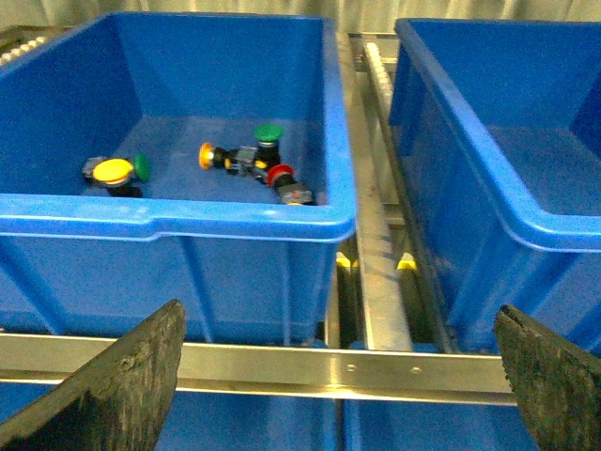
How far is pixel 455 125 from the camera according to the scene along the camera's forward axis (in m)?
0.327

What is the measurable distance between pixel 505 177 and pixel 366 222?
19.7 centimetres

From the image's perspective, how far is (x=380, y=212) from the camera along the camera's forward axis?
18.09 inches

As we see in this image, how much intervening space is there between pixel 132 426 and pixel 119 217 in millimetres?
166

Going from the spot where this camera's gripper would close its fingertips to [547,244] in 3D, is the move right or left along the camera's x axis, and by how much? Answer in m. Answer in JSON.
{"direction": "right", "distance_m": 0.135}

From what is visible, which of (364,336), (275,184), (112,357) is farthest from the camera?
(275,184)

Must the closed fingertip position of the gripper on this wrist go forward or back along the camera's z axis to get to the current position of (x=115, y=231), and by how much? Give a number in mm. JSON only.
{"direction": "forward", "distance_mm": 116}

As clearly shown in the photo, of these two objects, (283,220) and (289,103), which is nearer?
(283,220)

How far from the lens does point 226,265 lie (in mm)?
264

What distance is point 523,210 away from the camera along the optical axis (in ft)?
0.748

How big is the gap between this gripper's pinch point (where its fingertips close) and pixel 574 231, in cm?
18.8

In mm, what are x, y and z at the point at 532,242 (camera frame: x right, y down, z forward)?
(138, 7, 221)

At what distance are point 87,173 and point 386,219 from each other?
38.9cm

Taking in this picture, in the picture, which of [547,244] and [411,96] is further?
[411,96]

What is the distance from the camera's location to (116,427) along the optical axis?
0.067 metres

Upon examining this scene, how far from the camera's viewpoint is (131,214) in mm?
218

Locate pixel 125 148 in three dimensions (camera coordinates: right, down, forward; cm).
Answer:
(-27.5, -12.9, 58.7)

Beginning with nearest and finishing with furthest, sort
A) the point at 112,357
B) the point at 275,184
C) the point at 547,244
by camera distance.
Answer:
the point at 112,357
the point at 547,244
the point at 275,184

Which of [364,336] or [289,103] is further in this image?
[289,103]

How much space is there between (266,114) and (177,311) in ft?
2.007

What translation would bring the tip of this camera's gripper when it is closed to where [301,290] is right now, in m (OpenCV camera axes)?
(-0.008, 0.024, 0.186)

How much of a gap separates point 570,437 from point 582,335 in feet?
0.938

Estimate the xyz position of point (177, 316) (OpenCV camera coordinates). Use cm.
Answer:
(-3.0, 2.1, 9.1)

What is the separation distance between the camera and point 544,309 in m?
0.281

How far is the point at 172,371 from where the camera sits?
0.089m

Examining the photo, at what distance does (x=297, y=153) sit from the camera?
0.586 metres

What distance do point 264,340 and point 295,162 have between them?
1.007ft
